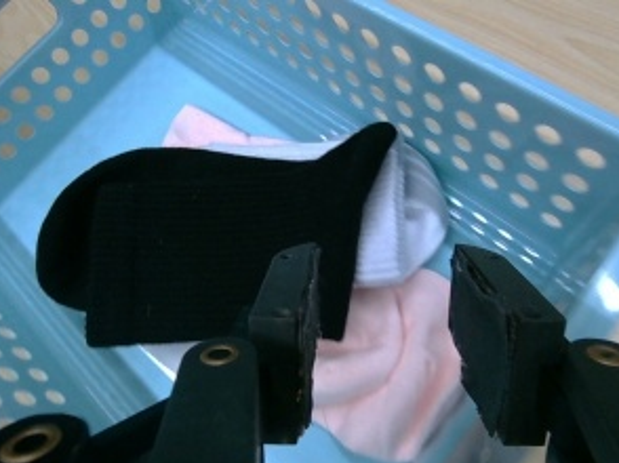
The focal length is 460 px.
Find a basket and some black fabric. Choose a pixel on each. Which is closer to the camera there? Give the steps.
Basket: pixel (567, 184), depth ≈ 15.8 cm
Black fabric: pixel (169, 226), depth ≈ 19.5 cm
Compare the depths: 15.8 < 19.5
Closer: basket
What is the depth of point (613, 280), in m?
0.116
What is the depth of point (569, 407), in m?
0.066
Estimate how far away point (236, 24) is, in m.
0.244
